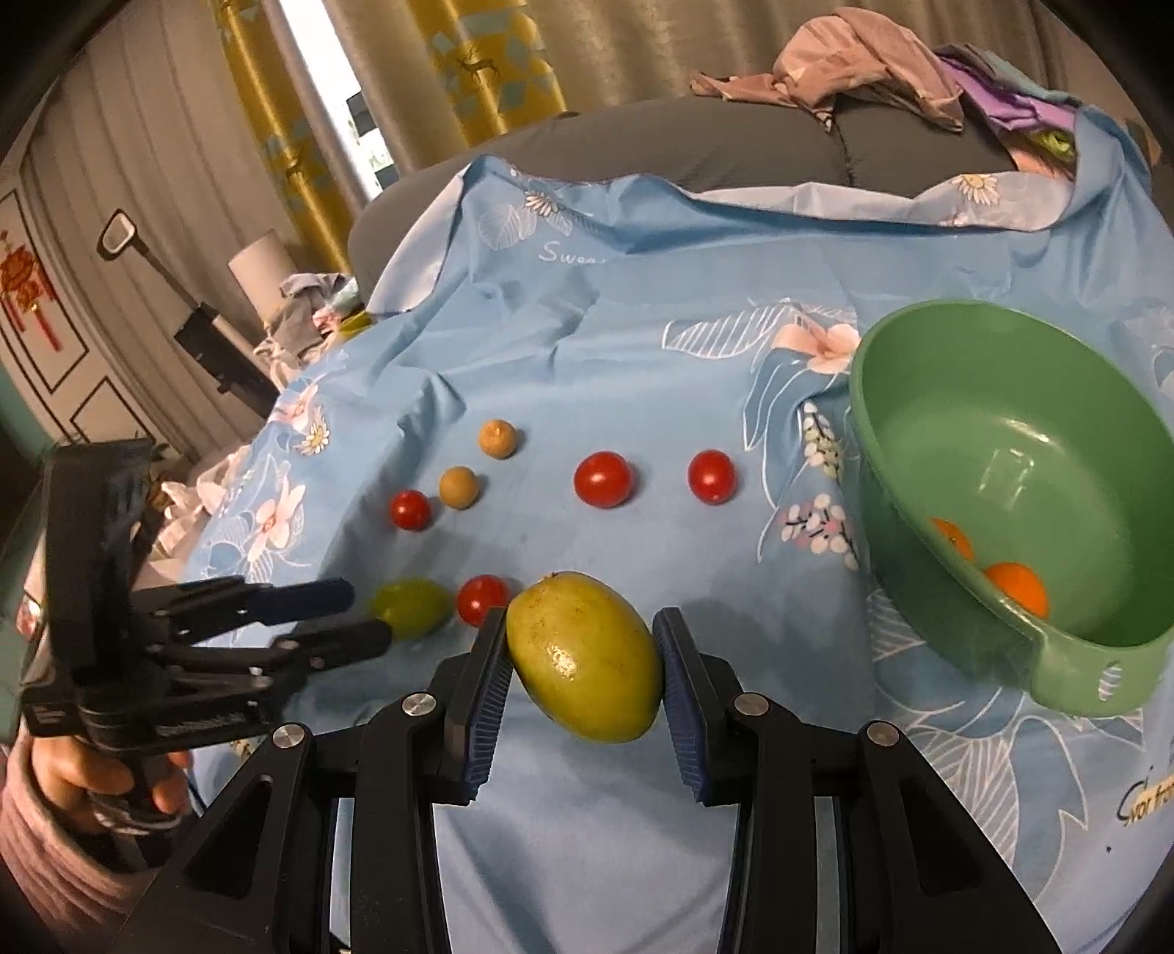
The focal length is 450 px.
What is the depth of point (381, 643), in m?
0.174
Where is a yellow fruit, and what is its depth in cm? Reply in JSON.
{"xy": [458, 481], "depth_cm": 28.0}
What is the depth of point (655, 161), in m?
0.441
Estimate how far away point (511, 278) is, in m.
0.510
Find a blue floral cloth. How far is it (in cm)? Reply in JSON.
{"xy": [735, 346], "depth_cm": 28.7}
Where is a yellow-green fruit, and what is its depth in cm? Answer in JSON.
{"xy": [585, 654], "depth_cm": 9.5}
